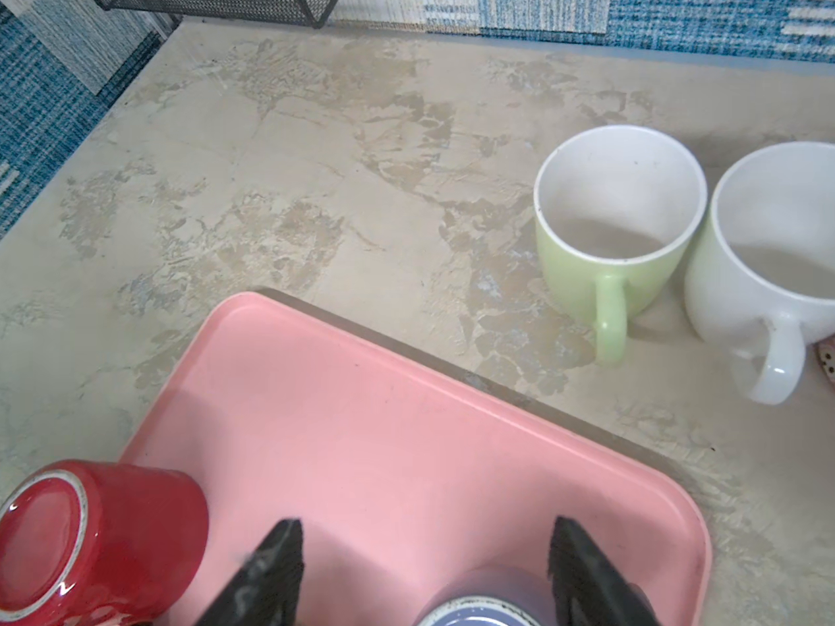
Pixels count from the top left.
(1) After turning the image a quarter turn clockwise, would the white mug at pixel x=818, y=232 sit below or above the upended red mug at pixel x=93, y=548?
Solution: below
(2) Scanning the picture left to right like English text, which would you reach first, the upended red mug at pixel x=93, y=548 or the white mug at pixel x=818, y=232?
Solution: the upended red mug
